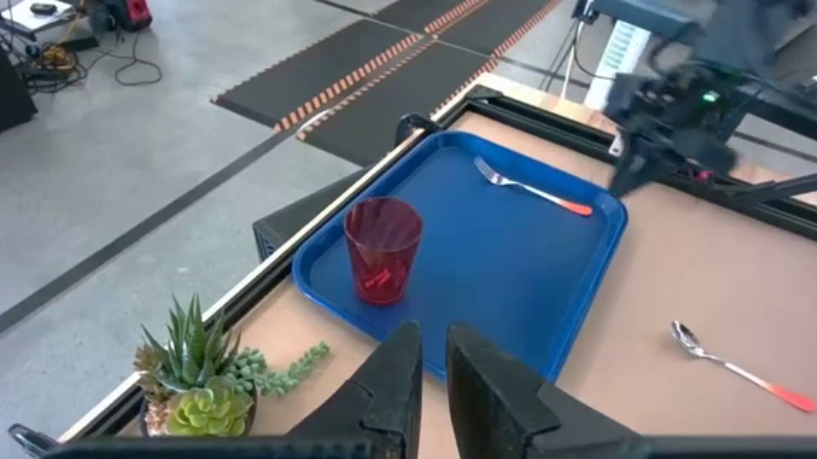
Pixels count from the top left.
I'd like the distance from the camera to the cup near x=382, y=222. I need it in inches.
22.4 in, roughly.
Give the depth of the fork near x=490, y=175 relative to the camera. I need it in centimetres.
Maybe 81.2 cm.
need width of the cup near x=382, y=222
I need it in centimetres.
7.7 cm or so.
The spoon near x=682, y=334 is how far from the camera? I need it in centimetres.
That's 58.6 cm.
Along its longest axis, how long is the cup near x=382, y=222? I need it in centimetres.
13.4 cm or so.
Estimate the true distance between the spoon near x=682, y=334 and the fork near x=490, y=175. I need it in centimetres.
38.9 cm
